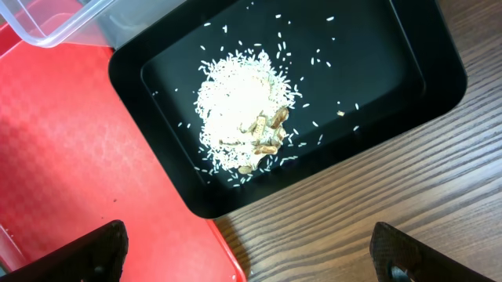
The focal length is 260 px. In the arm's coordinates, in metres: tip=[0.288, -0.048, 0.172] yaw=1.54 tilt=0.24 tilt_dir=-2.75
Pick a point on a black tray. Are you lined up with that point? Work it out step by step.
Black tray: pixel (396, 73)
Going straight down, the gripper lands at: (266, 139)
Error right in the picture: about 0.122 m
Error up in the picture: about 0.068 m
Picture right, in the arm's axes = (cos(yaw), sin(yaw)) = (cos(1.54), sin(1.54)) = (0.031, 1.000)
Picture up, in the arm's axes = (-sin(yaw), cos(yaw)) = (-1.000, 0.031)
Move = error right * picture right + error up * picture up = 0.122 * (0.031, 1.000) + 0.068 * (-1.000, 0.031) = (-0.064, 0.124) m
Target = tip + move = (0.288, -0.048) + (-0.064, 0.124) = (0.224, 0.076) m
Distance to move = sqrt((-0.064)^2 + 0.124^2) = 0.140 m
Lined up (within 0.02 m)? 0.140 >= 0.02, so no
